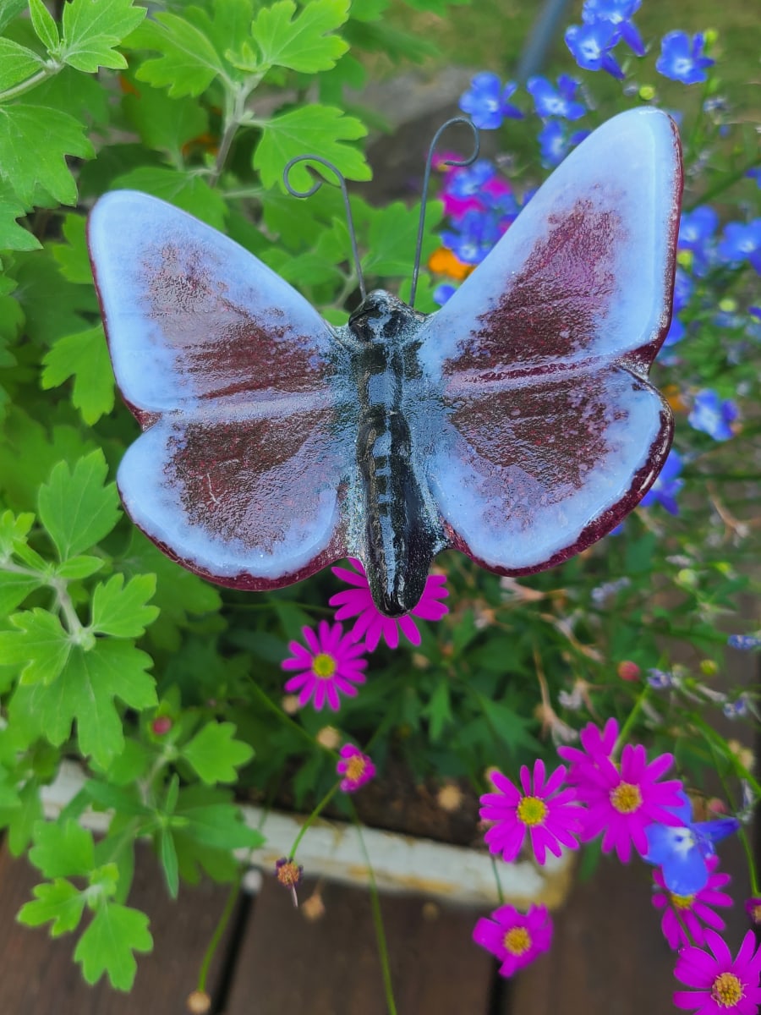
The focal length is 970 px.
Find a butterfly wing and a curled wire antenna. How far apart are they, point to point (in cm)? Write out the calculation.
Butterfly wing: pixel (561, 357), depth: about 20.2 cm
Curled wire antenna: pixel (426, 188), depth: about 20.3 cm
Difference across the image: about 4.5 cm
Depth difference = 20.3 - 20.2 = 0.1 cm
Straight-line distance = sqrt(difference across the image^2 + depth difference^2) = sqrt(4.5^2 + 0.1^2) = 4.5 cm
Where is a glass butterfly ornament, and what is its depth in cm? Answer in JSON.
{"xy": [401, 385], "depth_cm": 20.9}
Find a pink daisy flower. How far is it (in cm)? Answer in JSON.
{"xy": [374, 615], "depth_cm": 23.7}
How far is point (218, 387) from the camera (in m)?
0.212
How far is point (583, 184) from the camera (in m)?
0.196
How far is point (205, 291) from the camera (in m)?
0.210
